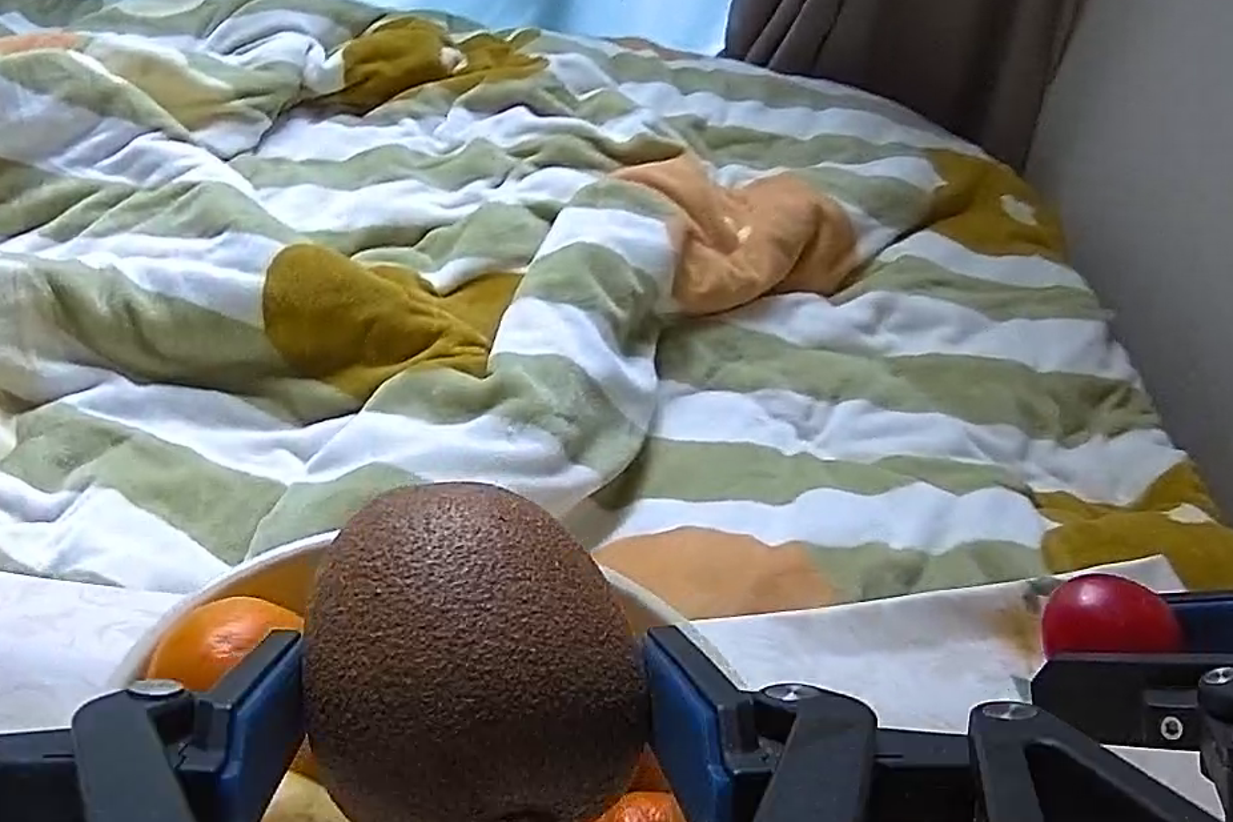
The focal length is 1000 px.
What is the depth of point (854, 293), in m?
0.81
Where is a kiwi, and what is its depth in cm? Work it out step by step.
Pixel: (473, 658)
Edge pixels: (303, 675), (643, 663)
Size in the image = sqrt((643 - 303)^2 + (675 - 663)^2) = 340 px
Actual size ≈ 4.6 cm
Depth = focal length * actual size / size in the image = 1000 * 4.6 / 340 = 13.5 cm
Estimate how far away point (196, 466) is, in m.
0.60
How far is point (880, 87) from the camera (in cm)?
125.1
